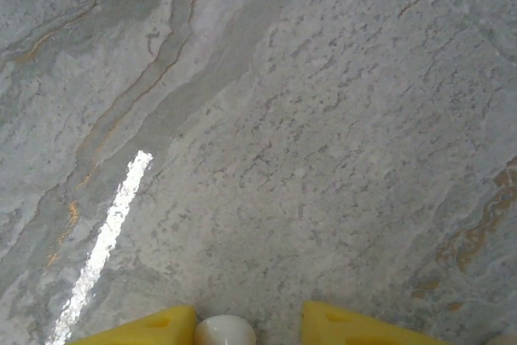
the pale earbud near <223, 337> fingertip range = 1.0 centimeters.
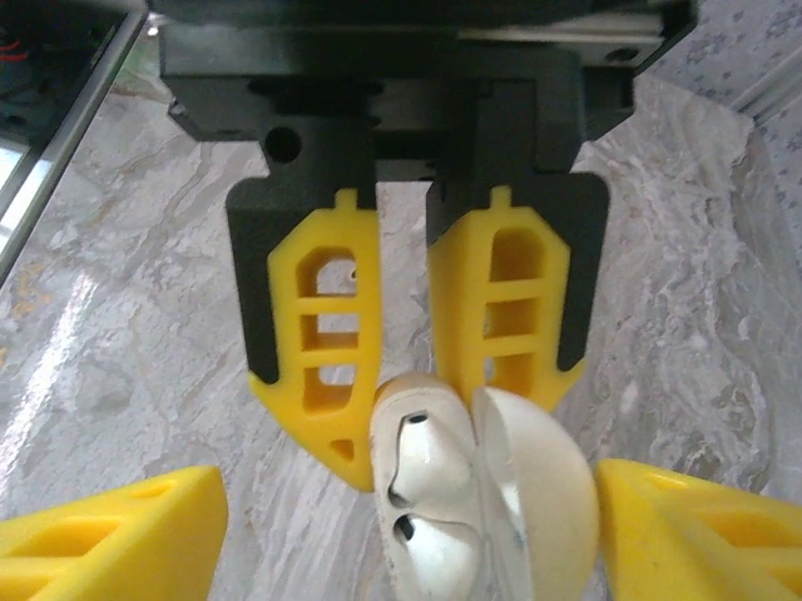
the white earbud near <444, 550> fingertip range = 1.3 centimeters.
